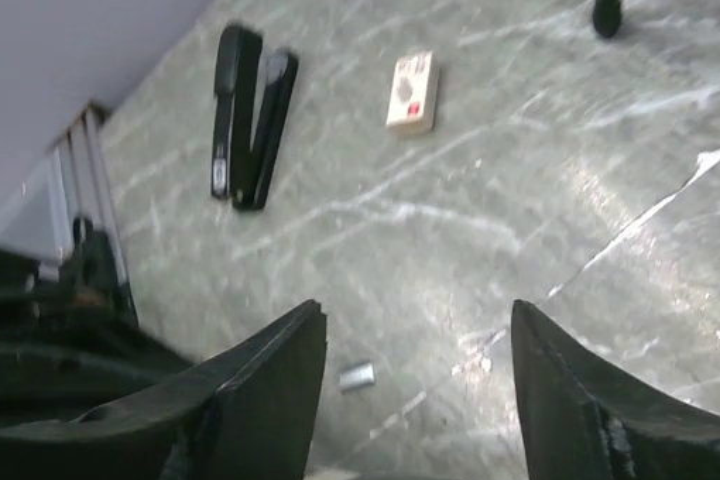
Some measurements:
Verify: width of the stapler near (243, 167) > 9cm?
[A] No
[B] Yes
A
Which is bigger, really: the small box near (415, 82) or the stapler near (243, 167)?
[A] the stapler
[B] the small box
A
